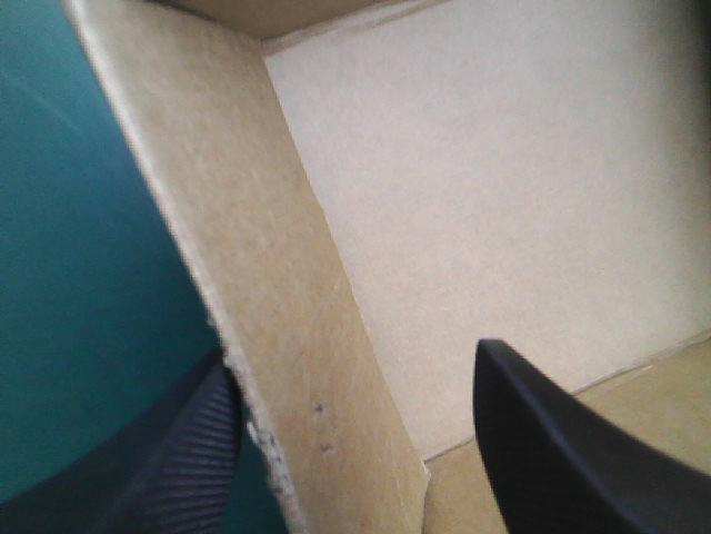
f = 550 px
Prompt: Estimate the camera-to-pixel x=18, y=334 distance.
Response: 8.3 inches

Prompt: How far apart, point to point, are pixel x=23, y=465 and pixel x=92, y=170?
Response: 4.7 inches

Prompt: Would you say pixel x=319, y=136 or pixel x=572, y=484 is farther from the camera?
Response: pixel x=319, y=136

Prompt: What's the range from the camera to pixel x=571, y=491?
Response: 2.8 inches

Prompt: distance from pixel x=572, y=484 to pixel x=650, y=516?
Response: 0.5 inches

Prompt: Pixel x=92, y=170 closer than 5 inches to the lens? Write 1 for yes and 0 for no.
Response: 0

